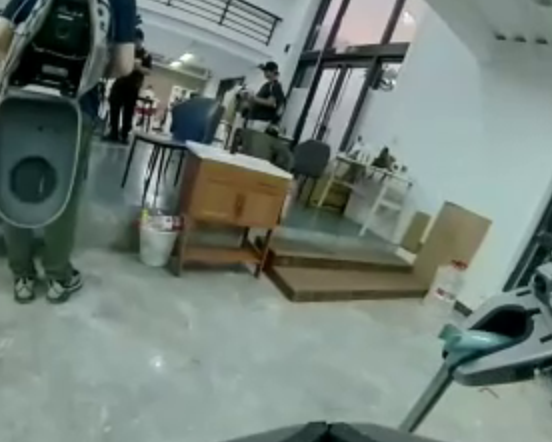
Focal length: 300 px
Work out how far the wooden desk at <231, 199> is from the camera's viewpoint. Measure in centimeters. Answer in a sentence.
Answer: From the viewpoint of this photo, the wooden desk at <231, 199> is 191 cm away.
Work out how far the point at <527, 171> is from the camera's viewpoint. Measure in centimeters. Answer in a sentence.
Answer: From the viewpoint of this photo, the point at <527, 171> is 253 cm away.
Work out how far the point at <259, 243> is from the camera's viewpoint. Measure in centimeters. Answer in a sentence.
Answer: From the viewpoint of this photo, the point at <259, 243> is 244 cm away.
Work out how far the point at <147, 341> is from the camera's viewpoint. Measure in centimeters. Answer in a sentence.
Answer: From the viewpoint of this photo, the point at <147, 341> is 129 cm away.
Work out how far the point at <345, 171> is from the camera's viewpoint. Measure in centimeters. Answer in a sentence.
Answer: From the viewpoint of this photo, the point at <345, 171> is 397 cm away.
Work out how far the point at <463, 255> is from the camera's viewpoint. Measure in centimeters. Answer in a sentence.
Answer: From the viewpoint of this photo, the point at <463, 255> is 291 cm away.
